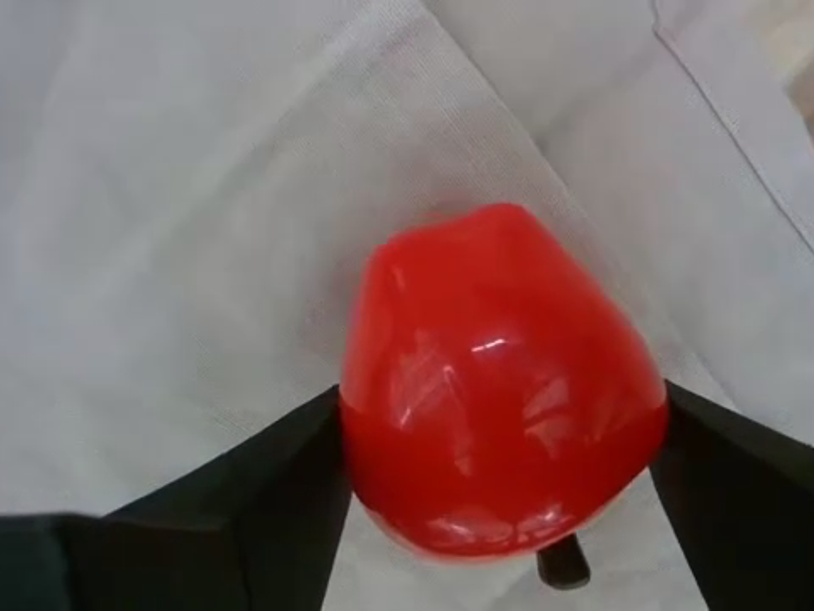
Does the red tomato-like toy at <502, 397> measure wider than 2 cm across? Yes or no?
yes
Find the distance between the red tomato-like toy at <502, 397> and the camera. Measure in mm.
79 mm
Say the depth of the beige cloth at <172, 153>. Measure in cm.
10.8 cm
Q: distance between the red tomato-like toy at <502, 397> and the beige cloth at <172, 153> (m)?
0.081 m
